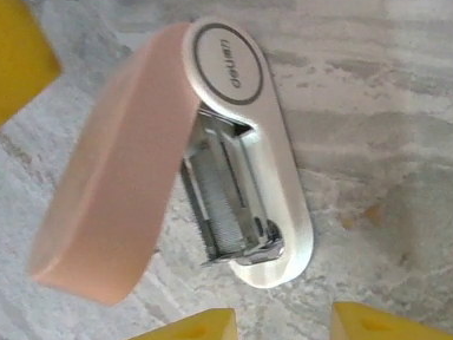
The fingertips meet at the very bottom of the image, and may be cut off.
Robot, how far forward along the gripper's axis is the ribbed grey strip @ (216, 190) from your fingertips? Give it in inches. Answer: About 1.0 in, forward only.
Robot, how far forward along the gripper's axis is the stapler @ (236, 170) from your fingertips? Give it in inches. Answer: About 1.1 in, forward only.
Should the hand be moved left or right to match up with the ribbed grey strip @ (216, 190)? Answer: That's left.
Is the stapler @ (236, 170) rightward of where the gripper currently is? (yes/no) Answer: No.
